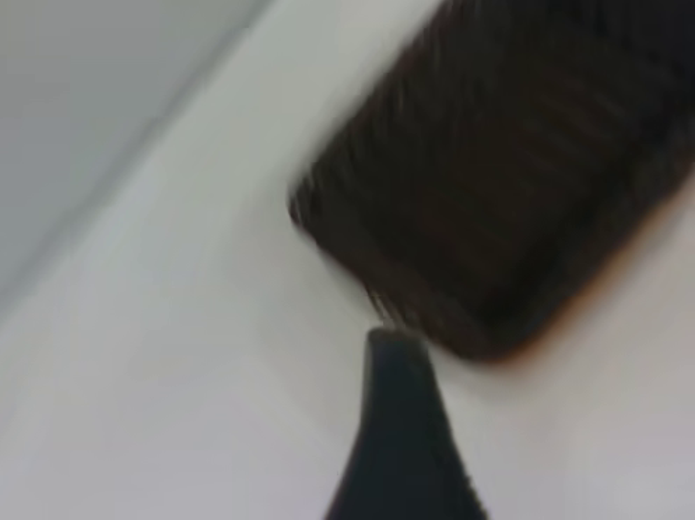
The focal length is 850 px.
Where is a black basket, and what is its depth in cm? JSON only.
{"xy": [515, 143], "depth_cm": 68.0}
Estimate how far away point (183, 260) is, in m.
0.783
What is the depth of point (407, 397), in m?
0.104
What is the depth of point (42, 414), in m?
0.776
